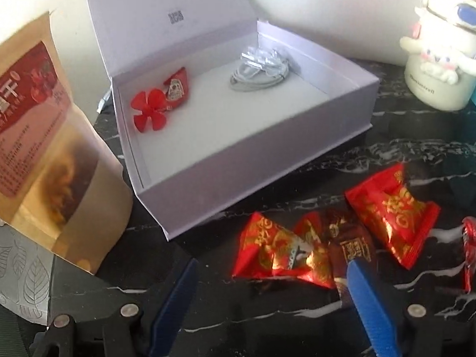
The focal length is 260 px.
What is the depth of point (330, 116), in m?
0.201
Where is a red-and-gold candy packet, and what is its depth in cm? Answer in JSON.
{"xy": [399, 220], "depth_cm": 15.8}
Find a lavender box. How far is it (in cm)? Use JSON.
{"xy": [200, 137], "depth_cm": 24.9}
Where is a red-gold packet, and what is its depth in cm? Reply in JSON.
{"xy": [270, 250], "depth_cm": 14.0}
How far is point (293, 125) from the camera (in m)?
0.181
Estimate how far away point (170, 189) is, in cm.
15.4
